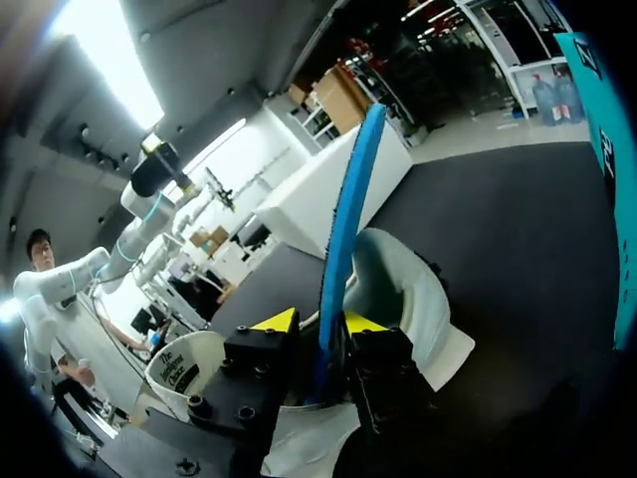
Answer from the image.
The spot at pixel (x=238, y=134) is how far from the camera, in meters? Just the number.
4.24
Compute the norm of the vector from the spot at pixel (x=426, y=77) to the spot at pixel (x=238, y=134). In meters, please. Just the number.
4.19
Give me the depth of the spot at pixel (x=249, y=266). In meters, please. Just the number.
3.76
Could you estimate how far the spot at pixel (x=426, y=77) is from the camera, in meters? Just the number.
2.71
